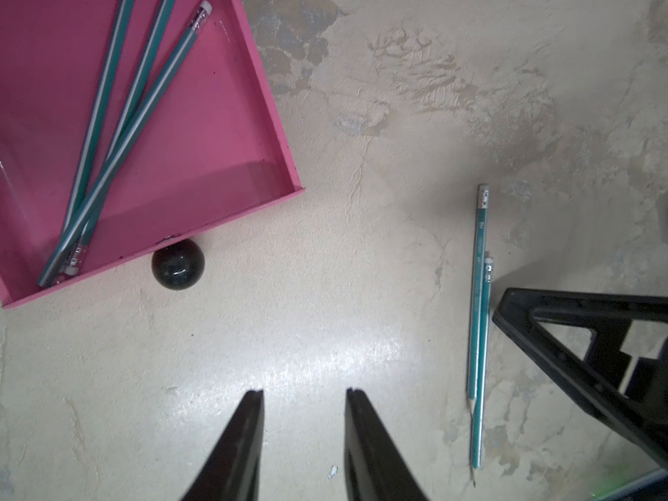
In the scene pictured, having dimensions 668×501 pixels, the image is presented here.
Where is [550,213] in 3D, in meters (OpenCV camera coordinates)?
(0.187, -0.031, 0.274)

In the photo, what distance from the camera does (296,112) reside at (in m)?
0.208

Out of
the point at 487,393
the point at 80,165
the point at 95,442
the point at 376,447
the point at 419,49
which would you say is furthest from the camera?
the point at 487,393

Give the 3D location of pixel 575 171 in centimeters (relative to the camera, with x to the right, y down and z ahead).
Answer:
(21.2, -6.6, 27.8)

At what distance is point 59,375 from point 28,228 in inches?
3.59

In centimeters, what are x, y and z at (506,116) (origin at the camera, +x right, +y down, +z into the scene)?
(14.1, -10.4, 25.5)

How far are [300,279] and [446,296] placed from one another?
0.403 ft

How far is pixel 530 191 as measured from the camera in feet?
0.875

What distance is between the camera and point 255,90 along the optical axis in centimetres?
17.8

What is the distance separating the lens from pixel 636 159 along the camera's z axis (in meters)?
0.296

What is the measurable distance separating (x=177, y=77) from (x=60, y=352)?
18.4cm

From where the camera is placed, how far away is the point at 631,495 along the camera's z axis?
32.5 centimetres

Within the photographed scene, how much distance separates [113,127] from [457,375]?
0.307 metres

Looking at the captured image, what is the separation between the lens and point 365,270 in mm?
232

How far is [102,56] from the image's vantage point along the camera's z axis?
0.536 feet

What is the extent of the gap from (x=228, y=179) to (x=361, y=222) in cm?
10.1

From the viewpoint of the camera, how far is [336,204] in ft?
0.728

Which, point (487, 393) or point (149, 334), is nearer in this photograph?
point (149, 334)

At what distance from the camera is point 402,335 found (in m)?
0.245

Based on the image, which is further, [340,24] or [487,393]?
[487,393]

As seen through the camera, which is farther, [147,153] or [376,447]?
[147,153]

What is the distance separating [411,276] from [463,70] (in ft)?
0.522

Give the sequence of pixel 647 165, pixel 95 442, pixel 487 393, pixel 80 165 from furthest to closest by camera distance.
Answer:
pixel 647 165 → pixel 487 393 → pixel 95 442 → pixel 80 165
